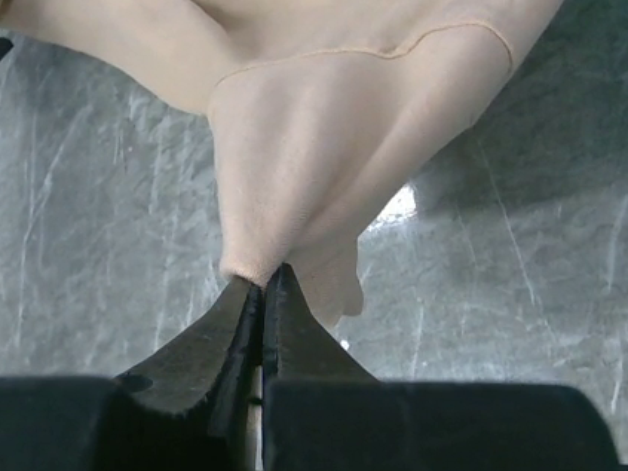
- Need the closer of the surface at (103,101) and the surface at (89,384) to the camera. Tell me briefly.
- The surface at (89,384), it seems.
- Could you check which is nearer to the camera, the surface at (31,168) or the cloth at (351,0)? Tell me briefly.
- The cloth at (351,0) is closer to the camera.
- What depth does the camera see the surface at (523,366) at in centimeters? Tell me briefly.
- The depth is 30.2 cm.
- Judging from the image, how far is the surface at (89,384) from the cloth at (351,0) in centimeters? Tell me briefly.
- 32.8 cm or so.
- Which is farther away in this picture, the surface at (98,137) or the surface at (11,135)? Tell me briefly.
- That's the surface at (11,135).
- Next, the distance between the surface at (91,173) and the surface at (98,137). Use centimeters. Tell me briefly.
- That's roughly 3.2 cm.
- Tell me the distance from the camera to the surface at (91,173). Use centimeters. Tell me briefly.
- 50.0 cm.
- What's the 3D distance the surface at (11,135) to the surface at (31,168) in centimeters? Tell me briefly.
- That's roughly 5.4 cm.
